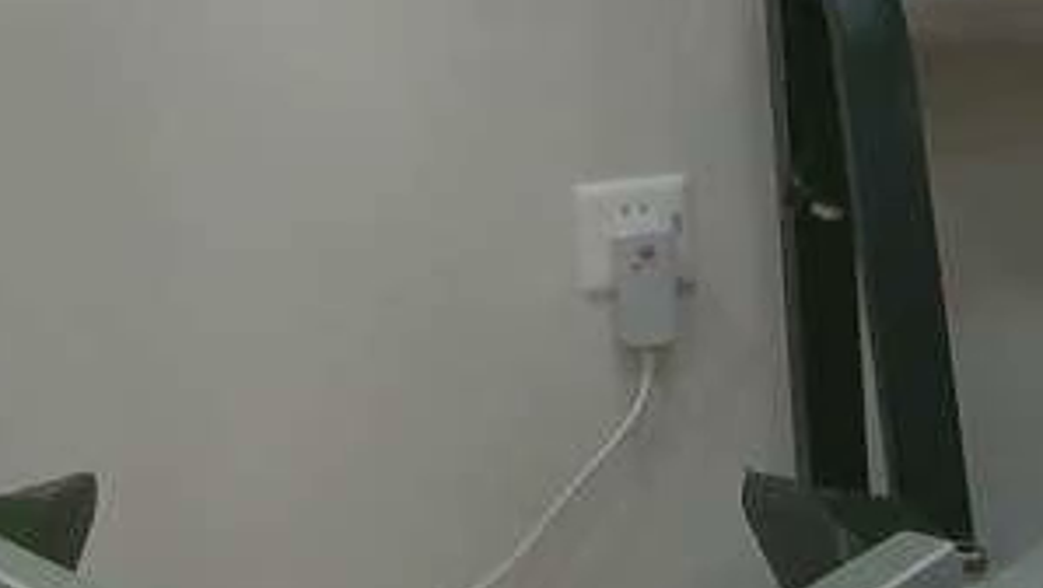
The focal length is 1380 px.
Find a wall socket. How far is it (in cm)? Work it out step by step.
Pixel: (638, 201)
Endpoints: (575, 240), (686, 230)
Span in the image = √((686 - 575)² + (240 - 230)²) = 111 px
Actual span ≈ 8.3 cm
Depth = focal length × actual span / span in the image = 1380 × 8.3 / 111 = 103.2 cm
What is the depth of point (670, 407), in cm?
105.9
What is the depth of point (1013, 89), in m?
1.034
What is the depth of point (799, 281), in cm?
92.1
